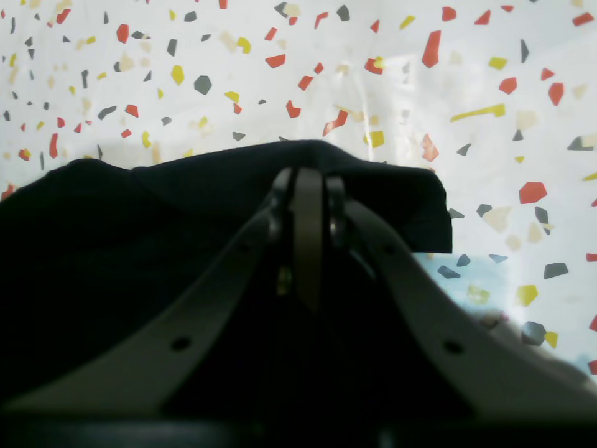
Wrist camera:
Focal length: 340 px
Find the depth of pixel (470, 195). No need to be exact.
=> Looks like 8 in.
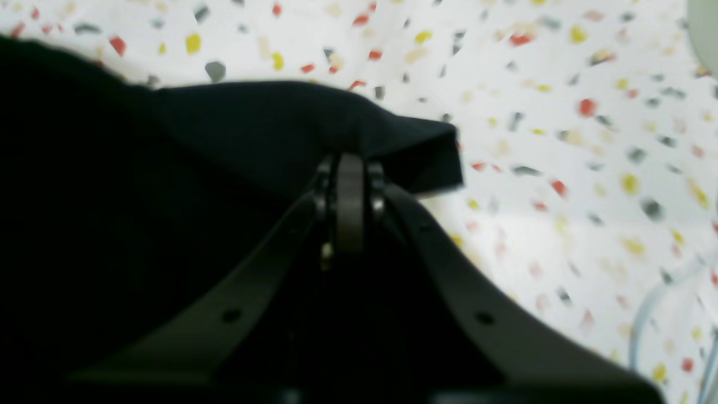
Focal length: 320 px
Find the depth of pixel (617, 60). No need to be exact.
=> Looks like 9 in.
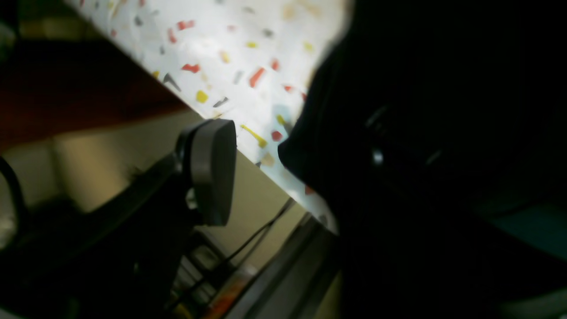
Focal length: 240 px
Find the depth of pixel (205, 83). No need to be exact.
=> Looks like 8 in.
